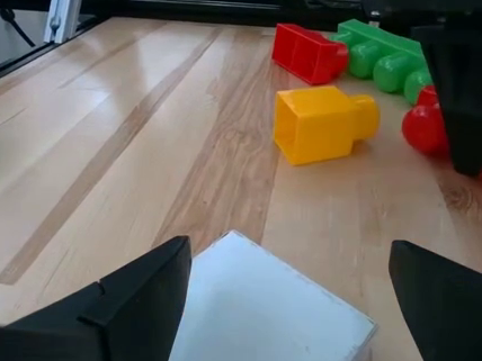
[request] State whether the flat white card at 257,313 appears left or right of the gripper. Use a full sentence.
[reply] With respect to the fingers, the flat white card at 257,313 is located on the left.
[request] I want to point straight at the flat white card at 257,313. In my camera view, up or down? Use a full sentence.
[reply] As shown by the wrist cam, the gripper reaches the flat white card at 257,313 in aim by moving down.
